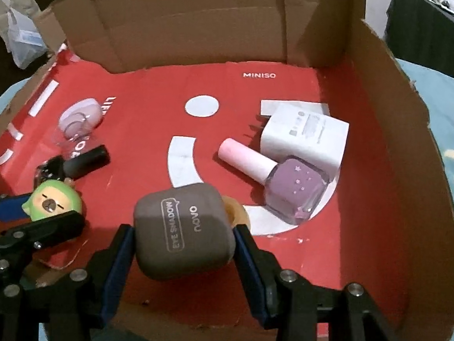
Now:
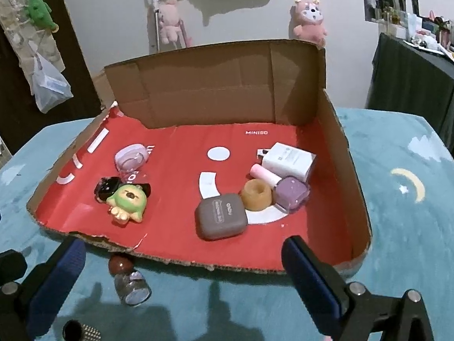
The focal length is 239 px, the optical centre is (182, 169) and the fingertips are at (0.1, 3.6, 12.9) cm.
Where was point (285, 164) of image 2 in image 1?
[303, 143]
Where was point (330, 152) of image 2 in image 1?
[378, 116]
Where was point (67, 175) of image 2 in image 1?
[2, 153]
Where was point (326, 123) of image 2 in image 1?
[368, 70]
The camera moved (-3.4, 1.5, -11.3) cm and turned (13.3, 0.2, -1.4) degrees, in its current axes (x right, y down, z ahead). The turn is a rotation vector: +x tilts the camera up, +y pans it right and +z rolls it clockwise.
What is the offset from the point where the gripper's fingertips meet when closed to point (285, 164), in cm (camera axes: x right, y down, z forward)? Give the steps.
Same point in image 1: (303, 143)
Lens distortion: too large to triangulate
Depth ≈ 26.3 cm
Right of the camera ≈ 12.1 cm
Down from the camera ≈ -0.6 cm
Offset = (right, down, depth) - fingertips = (12.1, -0.6, 26.3) - (0.1, 3.6, 12.9) = (12.0, -4.2, 13.4) cm
If I closed now, would that point be between the fingertips? no
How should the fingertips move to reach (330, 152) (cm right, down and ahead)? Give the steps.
Same point in image 1: (378, 116)
Lens distortion: too large to triangulate
Depth ≈ 25.0 cm
Right of the camera ≈ 17.9 cm
Down from the camera ≈ -2.0 cm
Offset = (right, down, depth) - fingertips = (17.9, -2.0, 25.0) - (0.1, 3.6, 12.9) = (17.8, -5.6, 12.1) cm
If I closed now, would that point be between the fingertips? no
